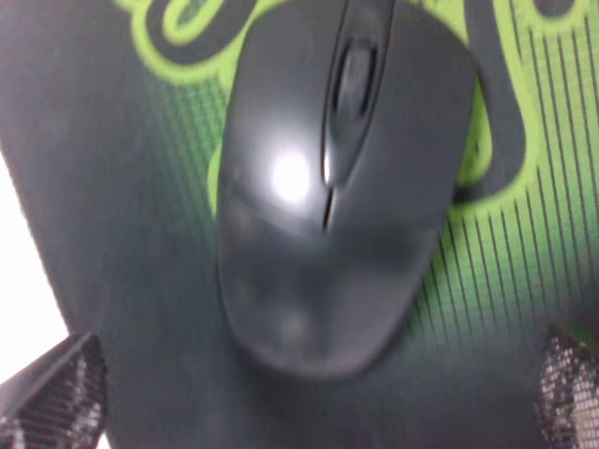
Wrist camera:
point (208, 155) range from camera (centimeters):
16.0
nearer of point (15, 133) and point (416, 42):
point (416, 42)
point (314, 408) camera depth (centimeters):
17.9
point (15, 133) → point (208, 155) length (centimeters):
5.8
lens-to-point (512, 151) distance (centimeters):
15.5
